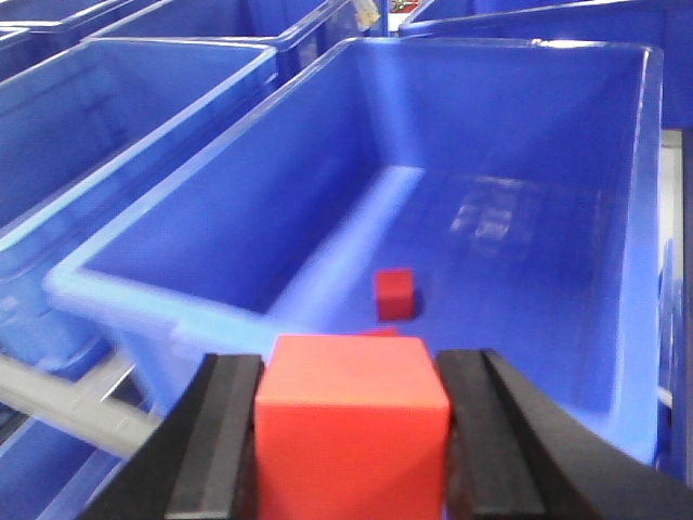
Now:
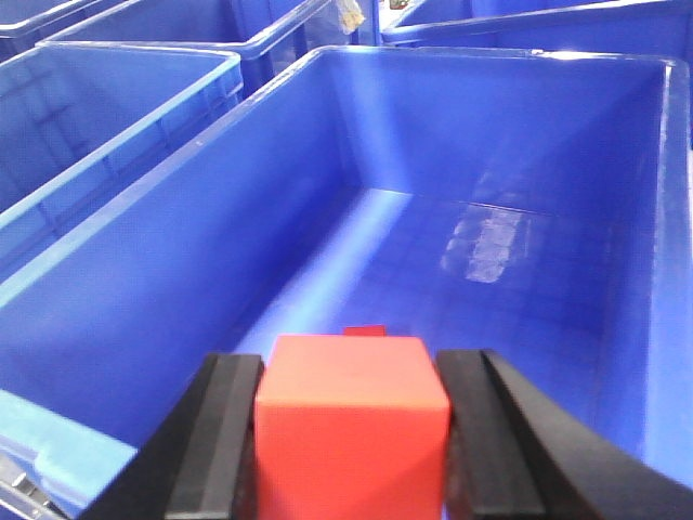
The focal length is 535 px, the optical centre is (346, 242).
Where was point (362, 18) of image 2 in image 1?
[377, 16]
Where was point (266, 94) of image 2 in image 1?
[301, 81]
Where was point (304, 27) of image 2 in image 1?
[325, 24]
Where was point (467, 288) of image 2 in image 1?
[475, 246]
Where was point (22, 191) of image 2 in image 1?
[73, 171]
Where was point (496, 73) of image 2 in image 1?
[500, 60]
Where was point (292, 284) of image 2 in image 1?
[324, 245]
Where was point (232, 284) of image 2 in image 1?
[275, 243]
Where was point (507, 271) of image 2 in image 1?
[510, 232]
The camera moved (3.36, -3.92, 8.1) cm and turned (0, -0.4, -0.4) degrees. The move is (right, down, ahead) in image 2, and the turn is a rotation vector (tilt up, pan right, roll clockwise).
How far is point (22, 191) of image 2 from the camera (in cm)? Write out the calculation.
Same point in image 1: (73, 171)
Lens distortion: small
Corrected for the turn = (73, 171) rotated by (0, 0.4, 0.4) degrees = (78, 169)
Shift in x = 78 - 22 = 56 px
Pixels from centre = 78 - 346 = -268 px
Depth = (focal length × move right - pixels from centre × move ahead) / shift = (535 × 3.36 - (-268) × 8.1) / 56 = (1797.6 - (-2170.8)) / 56 = 3968.4 / 56 = 70.9 cm
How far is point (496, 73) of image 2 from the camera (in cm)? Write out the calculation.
Same point in image 1: (500, 60)
Lens distortion: small
Corrected for the turn = (500, 60) rotated by (0, 0.4, 0.4) degrees = (505, 61)
Shift in y = 61 - 73 = -12 px
Pixels from centre = 61 - 242 = -181 px
Depth = (focal length × move down - pixels from centre × move ahead) / shift = (535 × (-3.92) - (-181) × 8.1) / (-12) = (-2097.2 - (-1466.1)) / (-12) = -631.1 / (-12) = 52.6 cm
